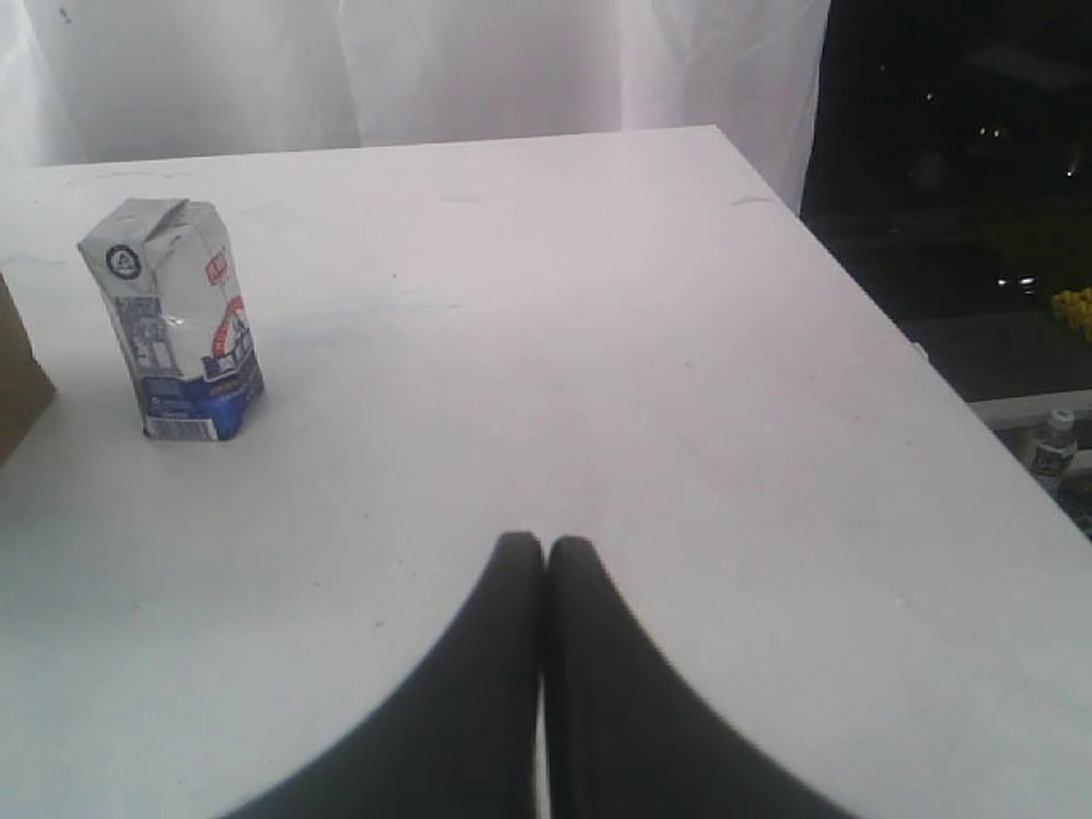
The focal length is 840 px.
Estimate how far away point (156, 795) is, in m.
0.26
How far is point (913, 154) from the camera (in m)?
2.28
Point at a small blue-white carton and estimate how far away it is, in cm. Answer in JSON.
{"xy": [173, 323], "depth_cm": 36.3}
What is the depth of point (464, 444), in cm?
38.9
